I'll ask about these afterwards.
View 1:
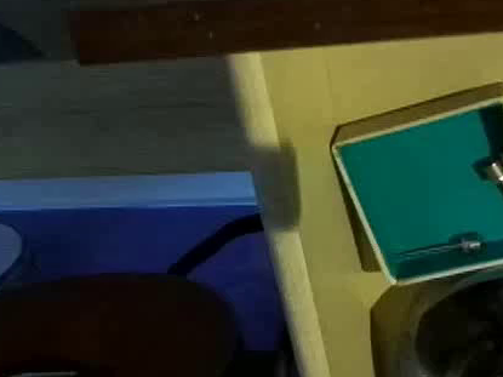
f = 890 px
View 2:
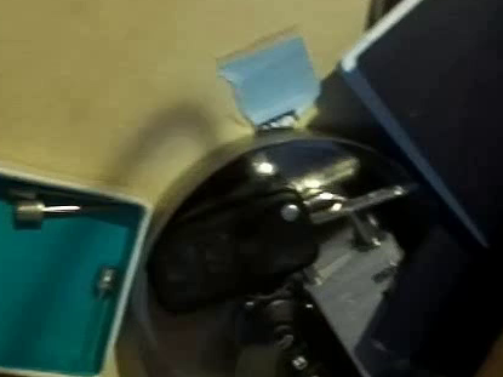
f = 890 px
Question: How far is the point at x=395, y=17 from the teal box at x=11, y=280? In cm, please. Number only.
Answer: 16.3

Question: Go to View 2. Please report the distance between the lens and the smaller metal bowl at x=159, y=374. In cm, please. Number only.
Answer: 34.8

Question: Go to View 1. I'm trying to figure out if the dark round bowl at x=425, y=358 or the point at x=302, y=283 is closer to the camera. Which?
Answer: point at x=302, y=283

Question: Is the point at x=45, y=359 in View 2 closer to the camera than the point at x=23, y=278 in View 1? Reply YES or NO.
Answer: YES

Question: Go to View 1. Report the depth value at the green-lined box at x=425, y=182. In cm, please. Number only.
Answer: 36.3

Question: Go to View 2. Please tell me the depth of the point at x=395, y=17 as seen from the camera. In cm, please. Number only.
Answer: 31.0

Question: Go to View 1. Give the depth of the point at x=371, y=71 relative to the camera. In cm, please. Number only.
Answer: 35.5

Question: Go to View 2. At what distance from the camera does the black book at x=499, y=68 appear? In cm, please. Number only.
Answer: 31.7

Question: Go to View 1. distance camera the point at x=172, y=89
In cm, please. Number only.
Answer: 169.0

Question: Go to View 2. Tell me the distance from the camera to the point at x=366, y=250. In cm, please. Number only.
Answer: 34.7

